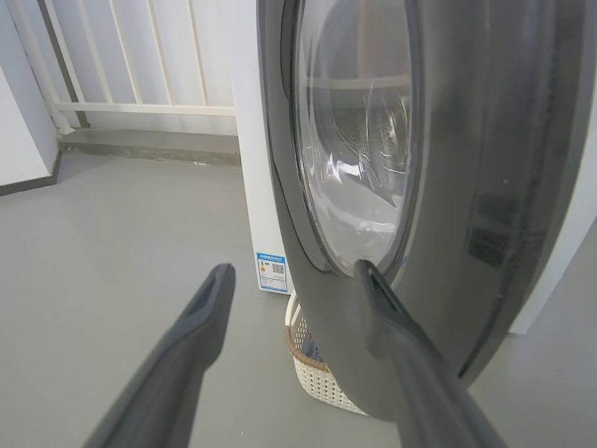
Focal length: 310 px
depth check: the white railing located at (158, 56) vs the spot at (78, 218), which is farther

white railing located at (158, 56)

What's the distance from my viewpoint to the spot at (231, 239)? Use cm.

93.5

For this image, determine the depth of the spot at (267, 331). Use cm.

65.1

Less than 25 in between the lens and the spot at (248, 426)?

yes

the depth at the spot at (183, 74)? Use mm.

1289

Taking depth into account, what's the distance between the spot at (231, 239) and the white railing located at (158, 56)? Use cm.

89.3

